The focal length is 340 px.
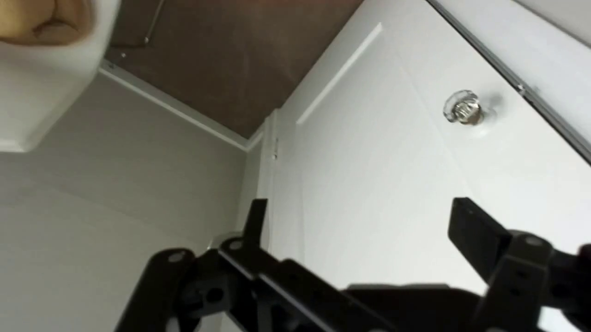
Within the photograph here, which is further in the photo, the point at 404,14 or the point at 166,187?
the point at 166,187

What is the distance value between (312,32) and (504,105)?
101.6cm

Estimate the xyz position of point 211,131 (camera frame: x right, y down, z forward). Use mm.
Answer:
(-398, -173, 1572)

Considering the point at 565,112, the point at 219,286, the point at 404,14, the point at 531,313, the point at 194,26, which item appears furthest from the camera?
the point at 194,26

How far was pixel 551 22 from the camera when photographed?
1.923ft

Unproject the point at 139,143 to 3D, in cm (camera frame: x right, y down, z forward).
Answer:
(-57.9, -9.3, 124.3)

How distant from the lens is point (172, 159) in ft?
4.27

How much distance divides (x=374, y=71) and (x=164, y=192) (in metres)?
0.80

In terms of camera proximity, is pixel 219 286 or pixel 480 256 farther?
pixel 480 256

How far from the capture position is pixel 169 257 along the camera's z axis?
10.7 cm

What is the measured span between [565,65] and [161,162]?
1.18m

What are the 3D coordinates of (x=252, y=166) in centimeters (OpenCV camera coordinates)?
(-19.8, -1.0, 148.4)

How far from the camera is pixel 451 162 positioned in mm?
594

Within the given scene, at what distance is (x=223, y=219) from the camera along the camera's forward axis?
4.193ft

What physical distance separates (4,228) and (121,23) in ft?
3.04

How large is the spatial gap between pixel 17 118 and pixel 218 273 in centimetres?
84.8

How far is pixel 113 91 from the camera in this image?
4.349ft

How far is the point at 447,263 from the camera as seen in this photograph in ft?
1.68

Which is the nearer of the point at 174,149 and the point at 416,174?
the point at 416,174

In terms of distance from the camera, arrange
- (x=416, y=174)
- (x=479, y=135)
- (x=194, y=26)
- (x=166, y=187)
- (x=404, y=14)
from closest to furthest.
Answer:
(x=479, y=135) → (x=416, y=174) → (x=404, y=14) → (x=166, y=187) → (x=194, y=26)

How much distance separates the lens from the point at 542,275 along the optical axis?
0.297 feet

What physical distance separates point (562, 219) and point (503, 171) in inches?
4.36

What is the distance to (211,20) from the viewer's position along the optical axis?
137.2 centimetres
